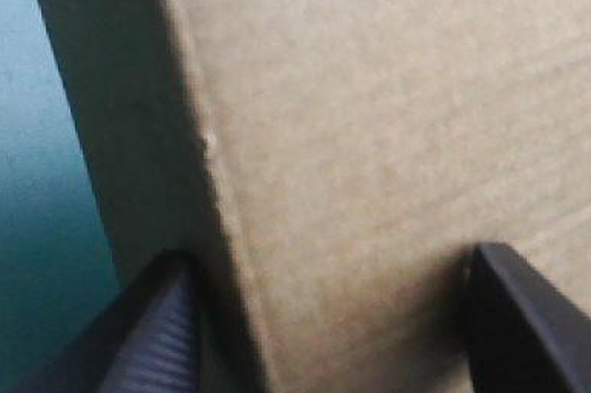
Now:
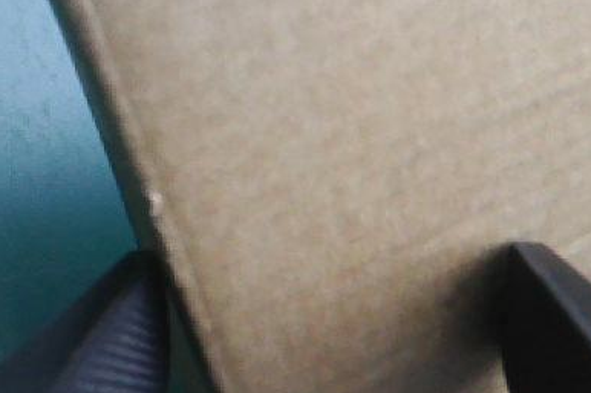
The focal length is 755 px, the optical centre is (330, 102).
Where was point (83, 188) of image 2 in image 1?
[20, 194]
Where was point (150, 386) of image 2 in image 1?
on the gripper
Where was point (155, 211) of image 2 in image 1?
moved
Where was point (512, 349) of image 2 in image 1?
on the gripper
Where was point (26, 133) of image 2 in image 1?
out of view
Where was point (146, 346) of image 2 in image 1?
on the gripper
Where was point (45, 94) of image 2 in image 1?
out of view
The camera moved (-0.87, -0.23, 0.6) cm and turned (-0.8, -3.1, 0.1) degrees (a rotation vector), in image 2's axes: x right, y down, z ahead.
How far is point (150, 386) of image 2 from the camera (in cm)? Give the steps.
Match in image 1: it moves with the camera, so can't triangulate
Depth ~ 10.6 cm
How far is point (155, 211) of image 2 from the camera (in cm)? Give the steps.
Match in image 1: it moved, so can't triangulate
Depth ~ 9.5 cm
